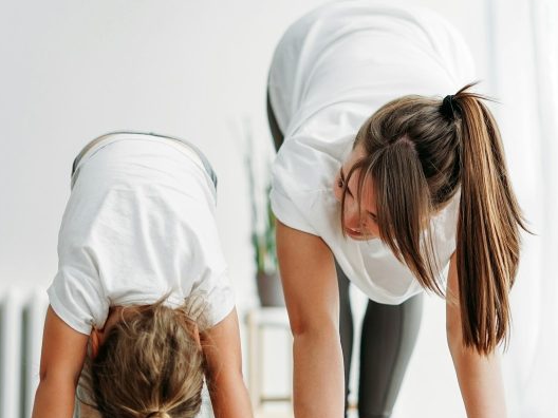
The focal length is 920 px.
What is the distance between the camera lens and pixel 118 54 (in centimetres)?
309

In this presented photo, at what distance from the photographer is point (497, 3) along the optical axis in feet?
8.60

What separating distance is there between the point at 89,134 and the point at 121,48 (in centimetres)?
32

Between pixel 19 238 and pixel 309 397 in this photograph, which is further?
pixel 19 238

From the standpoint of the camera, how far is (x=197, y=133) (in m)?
3.09

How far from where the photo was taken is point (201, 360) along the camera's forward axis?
1190 mm

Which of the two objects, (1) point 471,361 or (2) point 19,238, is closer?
(1) point 471,361

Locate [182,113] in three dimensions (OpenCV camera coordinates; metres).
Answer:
(-0.33, -0.32, 3.10)

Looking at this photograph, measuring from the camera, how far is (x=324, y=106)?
135 centimetres

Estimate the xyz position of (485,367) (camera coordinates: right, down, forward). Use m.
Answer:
(0.27, 0.21, 1.20)

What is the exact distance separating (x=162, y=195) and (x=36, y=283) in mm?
1673

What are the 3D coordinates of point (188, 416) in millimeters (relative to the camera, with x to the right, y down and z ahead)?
(-116, 268, 1175)

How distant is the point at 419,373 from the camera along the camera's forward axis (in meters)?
2.94

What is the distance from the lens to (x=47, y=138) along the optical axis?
3010 mm

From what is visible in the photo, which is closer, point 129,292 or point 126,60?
point 129,292

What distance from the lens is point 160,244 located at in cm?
130

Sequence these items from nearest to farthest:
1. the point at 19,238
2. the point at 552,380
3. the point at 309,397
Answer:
1. the point at 309,397
2. the point at 552,380
3. the point at 19,238

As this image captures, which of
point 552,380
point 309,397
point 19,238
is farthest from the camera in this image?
point 19,238

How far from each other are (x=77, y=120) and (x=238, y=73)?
0.57 metres

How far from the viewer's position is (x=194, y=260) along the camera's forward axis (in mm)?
1294

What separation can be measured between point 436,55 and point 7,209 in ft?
5.90

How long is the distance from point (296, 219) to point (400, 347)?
549mm

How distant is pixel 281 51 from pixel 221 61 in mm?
1492
